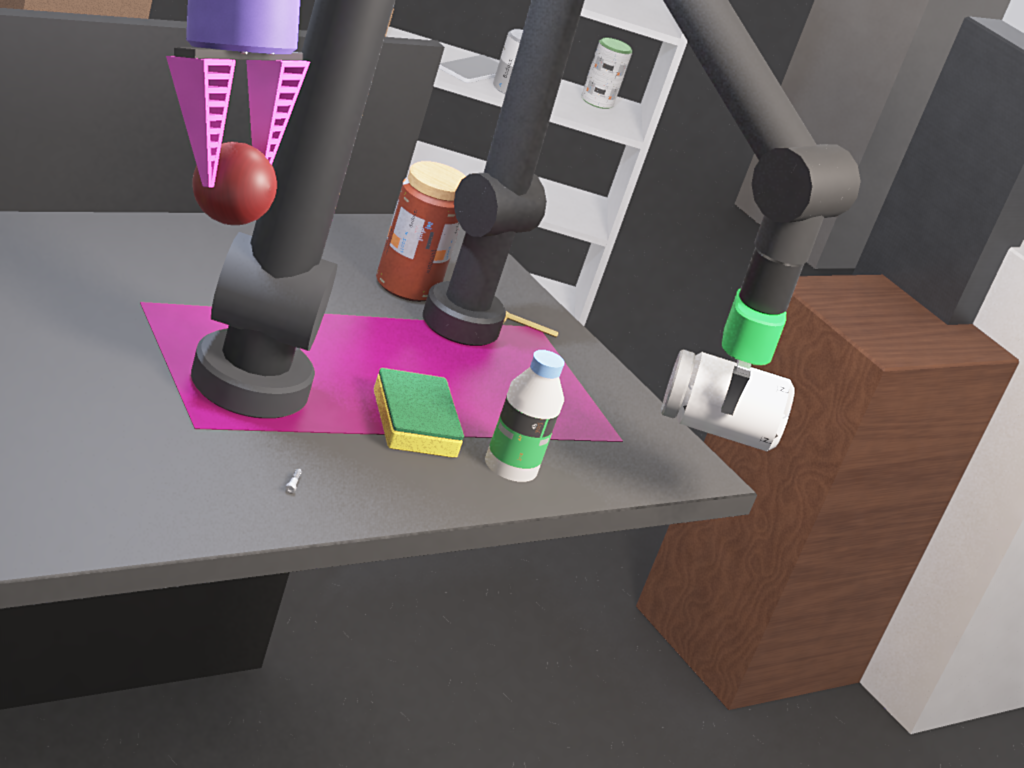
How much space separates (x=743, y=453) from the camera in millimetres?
3006

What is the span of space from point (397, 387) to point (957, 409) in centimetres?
139.8

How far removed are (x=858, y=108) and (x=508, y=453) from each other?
3218 millimetres

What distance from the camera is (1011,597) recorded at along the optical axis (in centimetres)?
307.7

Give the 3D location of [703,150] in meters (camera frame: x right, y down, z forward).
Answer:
(0.575, -0.701, 5.448)

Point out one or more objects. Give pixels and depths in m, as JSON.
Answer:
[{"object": "ball", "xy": [237, 186], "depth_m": 1.215}, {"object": "jar", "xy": [707, 395], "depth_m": 1.711}]

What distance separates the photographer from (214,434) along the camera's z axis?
1675 mm

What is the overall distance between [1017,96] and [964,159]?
0.457 feet

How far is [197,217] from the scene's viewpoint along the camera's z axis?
6.710 feet

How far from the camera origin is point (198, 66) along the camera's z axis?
1.164 meters

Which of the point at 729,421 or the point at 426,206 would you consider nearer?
the point at 729,421

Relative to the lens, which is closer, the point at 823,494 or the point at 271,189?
the point at 271,189

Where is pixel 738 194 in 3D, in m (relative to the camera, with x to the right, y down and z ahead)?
(0.638, -0.534, 5.114)

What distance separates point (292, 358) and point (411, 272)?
0.297 meters

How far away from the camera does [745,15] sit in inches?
271.40

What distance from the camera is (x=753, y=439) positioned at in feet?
5.658

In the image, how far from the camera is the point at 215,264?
1961mm
